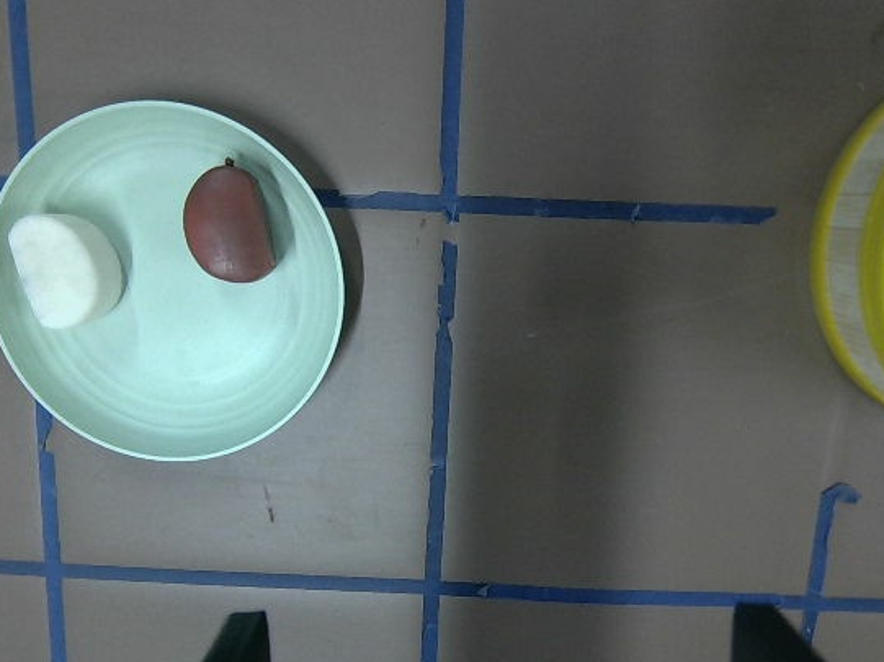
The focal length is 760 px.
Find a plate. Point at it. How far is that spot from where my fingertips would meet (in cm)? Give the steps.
Where the fingertips would meet: pixel (496, 629), depth ≈ 16.0 cm
Plate: pixel (198, 363), depth ≈ 45.0 cm
Forward = object depth - fingertip depth = 45.0 - 16.0 = 29.0 cm
Right of the fingertips ≈ -15.4 cm
Down from the fingertips ≈ -5.4 cm
Distance = √(forward² + right² + down²) = √(29.0² + (-15.4)² + (-5.4)²) = 33.3 cm
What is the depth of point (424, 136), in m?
0.424
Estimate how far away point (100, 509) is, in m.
0.474
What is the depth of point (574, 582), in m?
0.479
